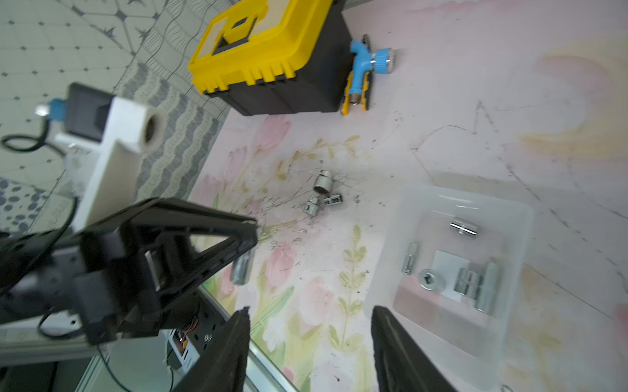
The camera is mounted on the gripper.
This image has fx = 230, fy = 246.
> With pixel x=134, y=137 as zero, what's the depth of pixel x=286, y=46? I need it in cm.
18.9
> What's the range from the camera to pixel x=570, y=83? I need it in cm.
27.3
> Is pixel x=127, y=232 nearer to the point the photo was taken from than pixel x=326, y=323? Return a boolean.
true
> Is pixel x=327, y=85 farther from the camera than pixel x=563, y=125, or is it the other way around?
pixel x=327, y=85
